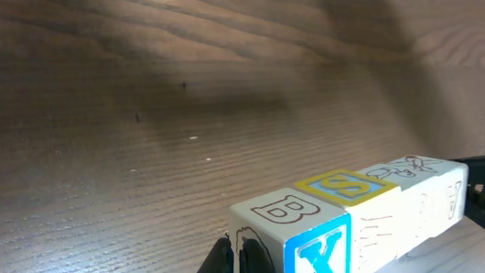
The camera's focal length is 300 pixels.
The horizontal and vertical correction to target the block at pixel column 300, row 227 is 2 centimetres right and 1 centimetre up.
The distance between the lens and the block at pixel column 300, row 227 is 9 centimetres.
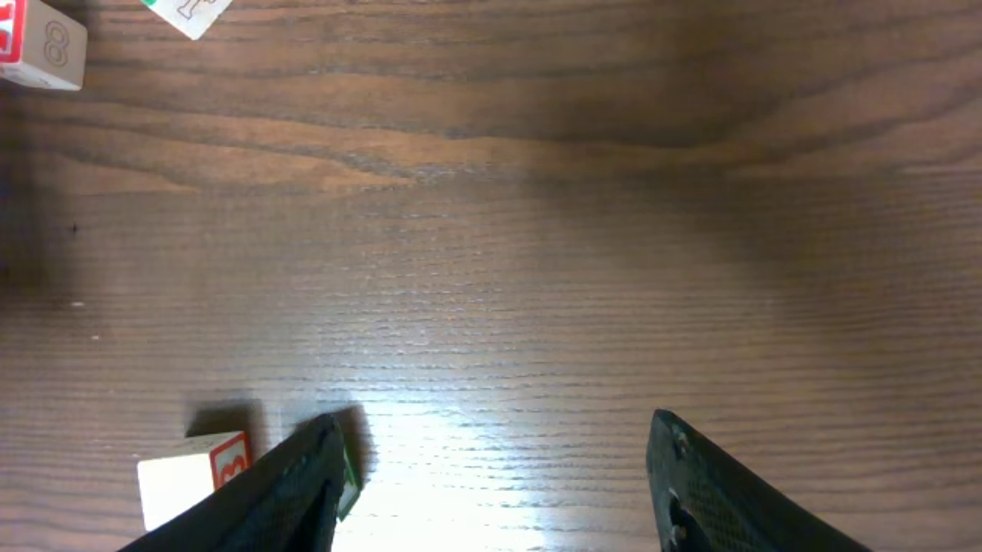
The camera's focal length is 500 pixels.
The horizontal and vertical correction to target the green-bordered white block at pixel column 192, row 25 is 13 centimetres left and 8 centimetres up.
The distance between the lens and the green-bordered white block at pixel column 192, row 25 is 22 centimetres.
